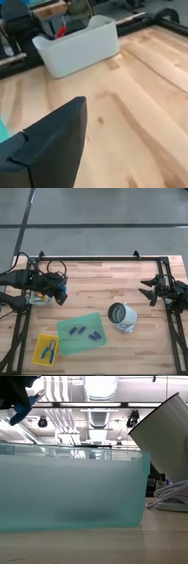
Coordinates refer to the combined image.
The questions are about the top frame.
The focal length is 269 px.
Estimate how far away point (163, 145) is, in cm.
34.4
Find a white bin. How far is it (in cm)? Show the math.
Position in the image: (75, 45)
Opposite edges: (42, 59), (116, 33)
Size in pixels = √((116 - 42)² + (59 - 33)²) = 78 px
True size ≈ 18.0 cm
Depth = focal length × true size / size in pixels = 269 × 18.0 / 78 = 62.1 cm
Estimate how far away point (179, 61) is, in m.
0.551
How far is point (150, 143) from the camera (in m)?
0.353
